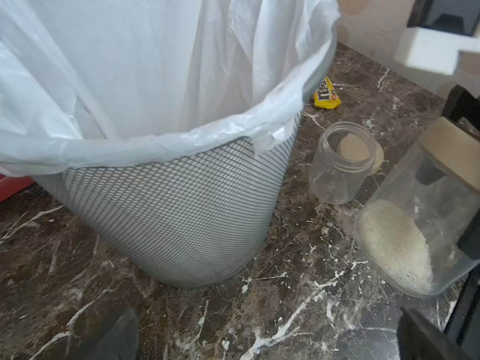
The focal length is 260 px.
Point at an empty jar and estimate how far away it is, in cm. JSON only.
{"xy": [340, 166], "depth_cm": 35.8}
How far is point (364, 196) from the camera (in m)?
0.452
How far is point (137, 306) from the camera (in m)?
0.330
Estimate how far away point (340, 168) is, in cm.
35.8
